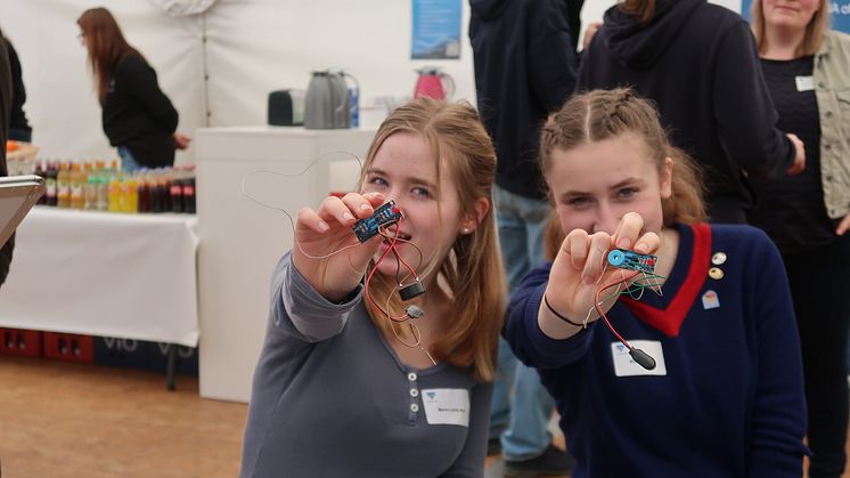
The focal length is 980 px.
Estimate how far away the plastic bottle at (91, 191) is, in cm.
445.3
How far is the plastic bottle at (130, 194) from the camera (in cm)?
433.6
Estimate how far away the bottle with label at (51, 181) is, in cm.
457.8
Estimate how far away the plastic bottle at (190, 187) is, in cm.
432.4
